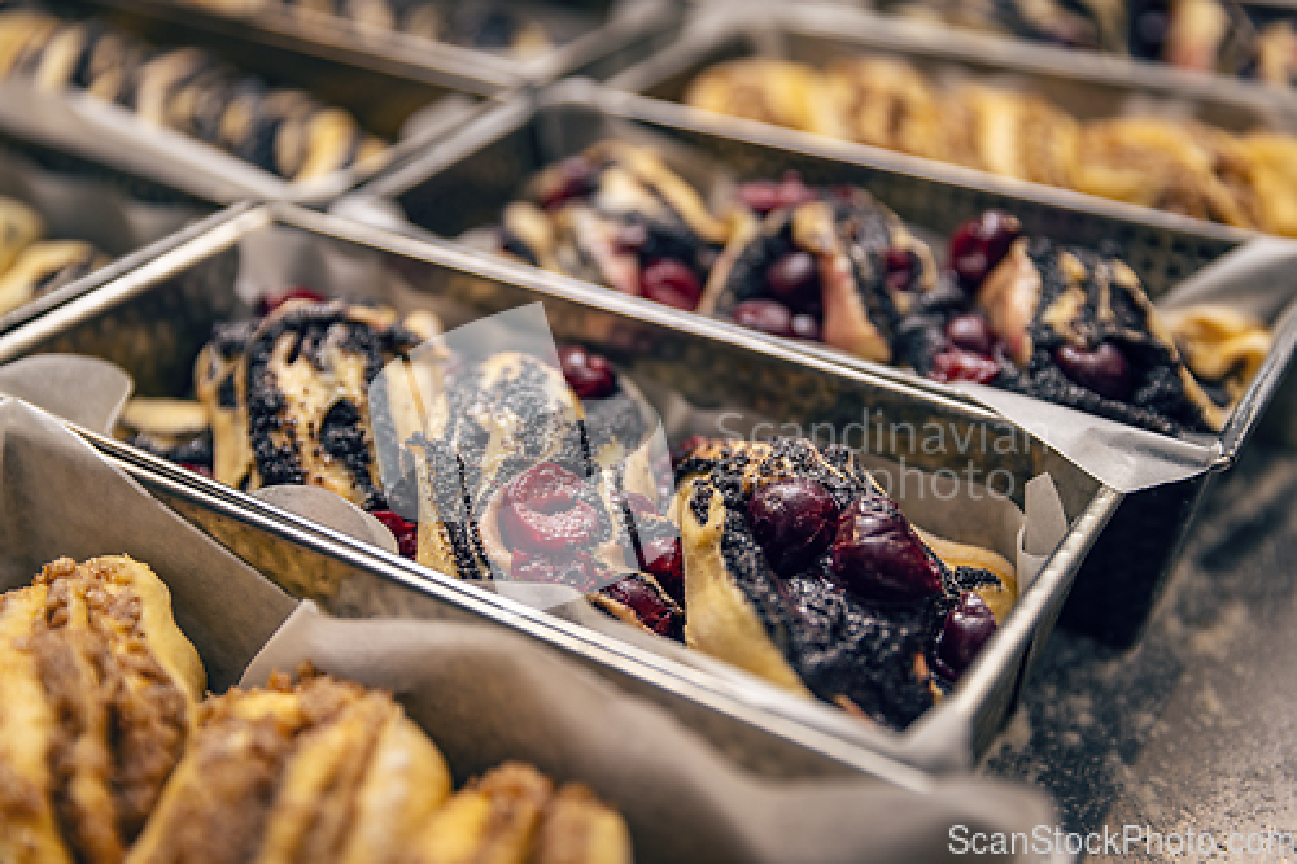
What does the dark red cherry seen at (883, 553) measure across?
2.3 cm
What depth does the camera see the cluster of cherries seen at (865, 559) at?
23.7 cm
